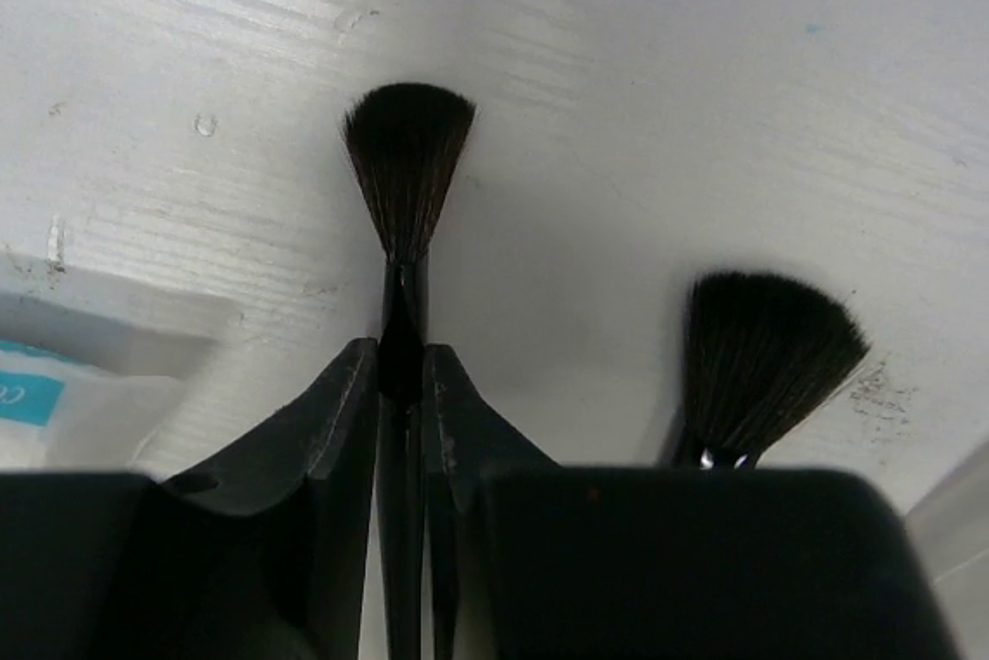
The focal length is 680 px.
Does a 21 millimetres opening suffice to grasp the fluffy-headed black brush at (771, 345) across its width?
No
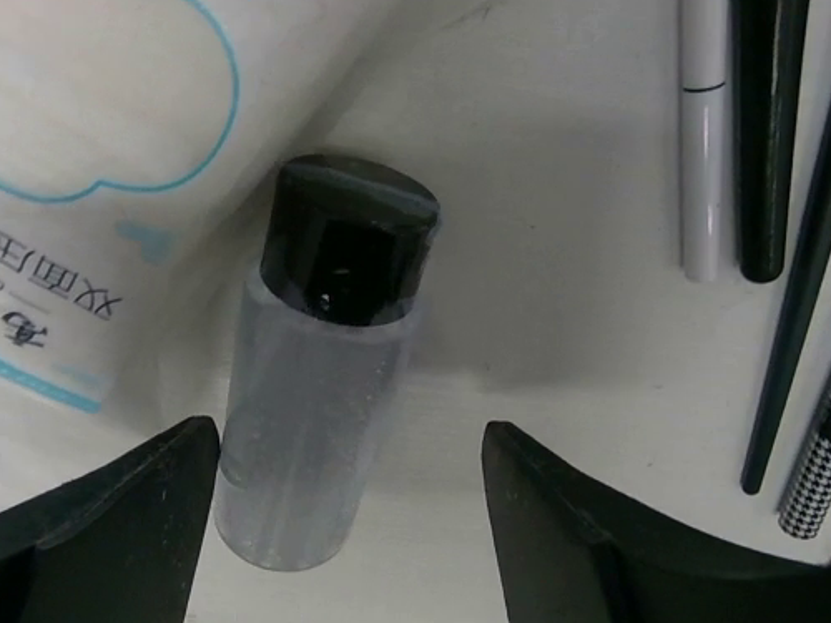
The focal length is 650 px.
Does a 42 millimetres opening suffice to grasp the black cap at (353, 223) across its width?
Yes
